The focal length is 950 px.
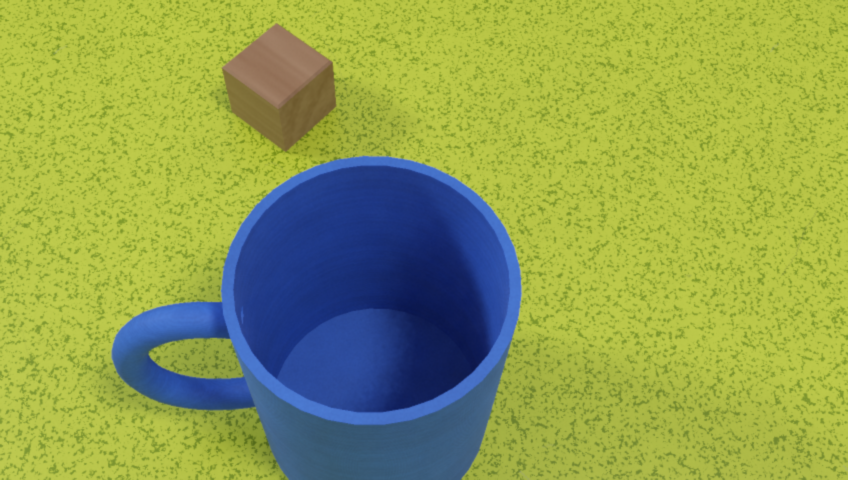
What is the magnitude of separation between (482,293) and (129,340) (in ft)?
0.331

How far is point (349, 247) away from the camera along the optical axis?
0.297 metres

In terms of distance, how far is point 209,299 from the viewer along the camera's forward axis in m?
0.343

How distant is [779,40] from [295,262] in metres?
0.250

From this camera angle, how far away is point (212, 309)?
249 millimetres

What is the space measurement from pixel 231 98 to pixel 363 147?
0.181 feet

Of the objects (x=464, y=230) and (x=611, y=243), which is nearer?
(x=464, y=230)

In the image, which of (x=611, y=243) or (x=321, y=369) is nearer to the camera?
(x=321, y=369)

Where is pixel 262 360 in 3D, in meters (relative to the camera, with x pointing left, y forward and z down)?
(0.050, 0.294, 0.037)

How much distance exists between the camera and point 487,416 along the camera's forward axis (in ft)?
0.923

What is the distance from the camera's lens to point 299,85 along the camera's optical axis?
354 mm

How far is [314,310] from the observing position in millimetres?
323

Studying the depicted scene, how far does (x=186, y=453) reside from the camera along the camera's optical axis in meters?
0.315

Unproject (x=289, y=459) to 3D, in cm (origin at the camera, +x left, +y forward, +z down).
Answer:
(4.0, 27.9, 6.5)

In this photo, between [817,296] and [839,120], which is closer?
[817,296]

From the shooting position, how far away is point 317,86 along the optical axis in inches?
14.29

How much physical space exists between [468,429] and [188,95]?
20.1 cm

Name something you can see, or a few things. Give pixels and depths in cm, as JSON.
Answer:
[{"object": "block", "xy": [280, 86], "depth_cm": 35.4}]
